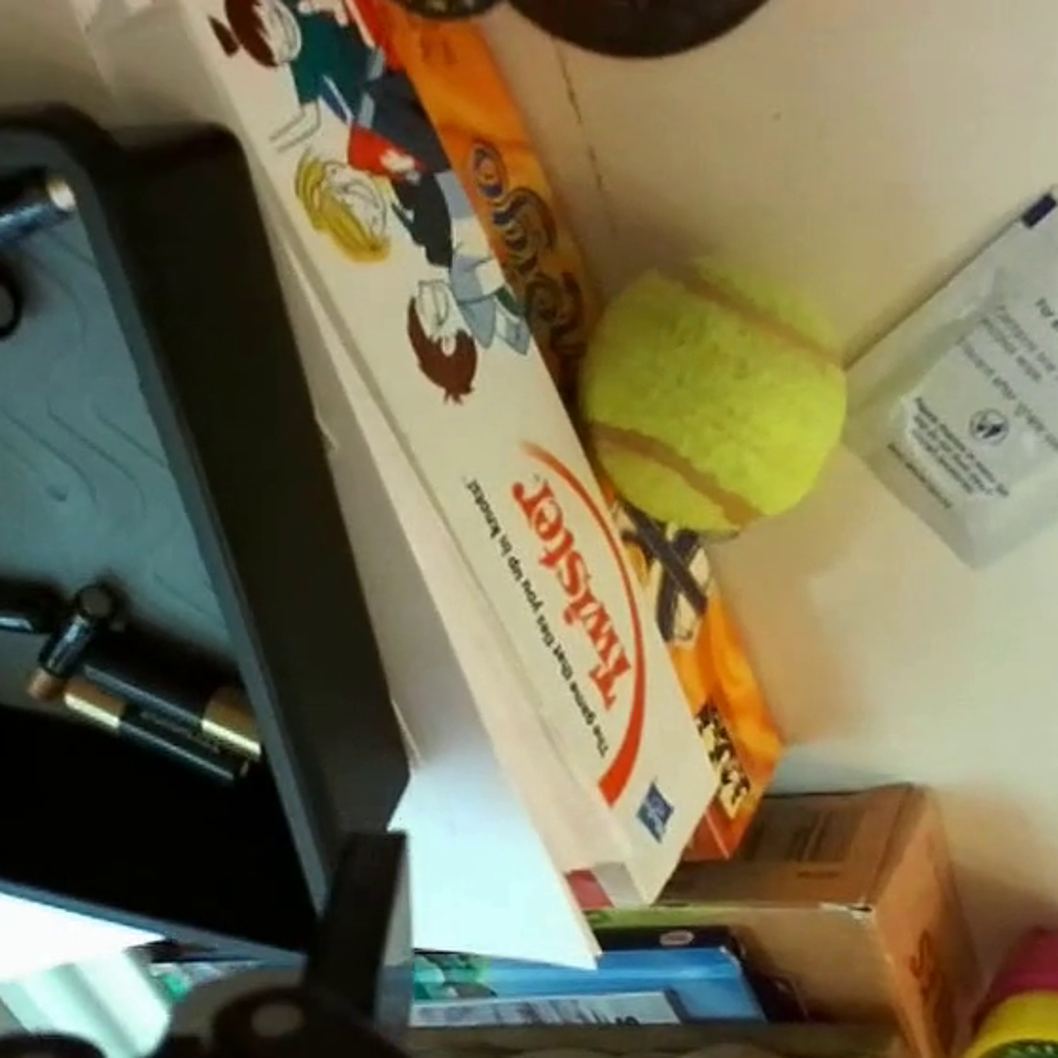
Estimate the camera's range to the black tray seen at 88,451.
Answer: Approximately 29.2cm
How much jaw opening does the yellow-green tennis ball seen at 710,375 require?
Answer: Approximately 5.9cm
i need the depth for the white packet seen at 1045,375
Answer: Approximately 32.0cm
